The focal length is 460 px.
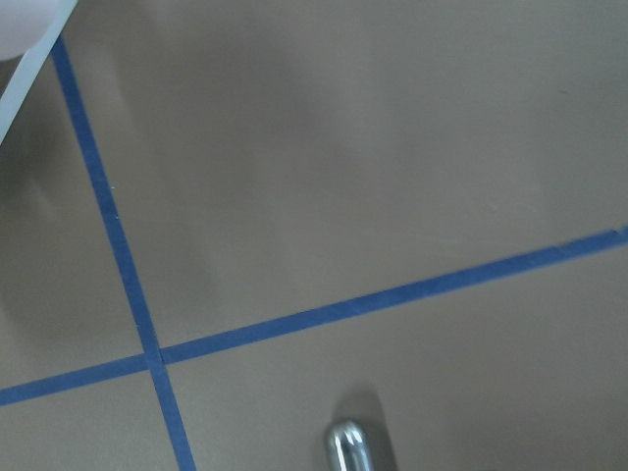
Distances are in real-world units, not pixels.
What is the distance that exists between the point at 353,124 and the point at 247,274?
0.10 meters

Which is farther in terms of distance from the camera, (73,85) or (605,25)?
(73,85)

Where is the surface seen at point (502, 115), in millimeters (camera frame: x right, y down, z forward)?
(101, -66, 244)

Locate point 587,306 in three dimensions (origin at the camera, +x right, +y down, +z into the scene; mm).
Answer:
(148, 37, 248)

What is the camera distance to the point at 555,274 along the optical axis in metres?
0.25

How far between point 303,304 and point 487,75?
159 mm

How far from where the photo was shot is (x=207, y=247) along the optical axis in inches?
10.23

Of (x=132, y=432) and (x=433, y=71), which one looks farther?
(x=132, y=432)

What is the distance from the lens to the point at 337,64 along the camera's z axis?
24.8 cm

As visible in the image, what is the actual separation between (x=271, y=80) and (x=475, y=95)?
111mm

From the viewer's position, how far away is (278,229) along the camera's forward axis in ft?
0.84

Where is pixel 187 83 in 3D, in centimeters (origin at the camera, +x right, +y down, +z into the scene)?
(-7.0, -8.6, 25.4)

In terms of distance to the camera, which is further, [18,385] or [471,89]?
[18,385]

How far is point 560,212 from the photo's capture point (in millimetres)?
245

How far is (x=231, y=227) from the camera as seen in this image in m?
0.26

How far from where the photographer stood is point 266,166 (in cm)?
25.5

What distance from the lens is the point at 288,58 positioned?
0.819 ft

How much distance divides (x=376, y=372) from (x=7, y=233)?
0.753 feet

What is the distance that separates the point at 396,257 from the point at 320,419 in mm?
103

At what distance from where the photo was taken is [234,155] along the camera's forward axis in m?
0.26

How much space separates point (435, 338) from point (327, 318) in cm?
6.1
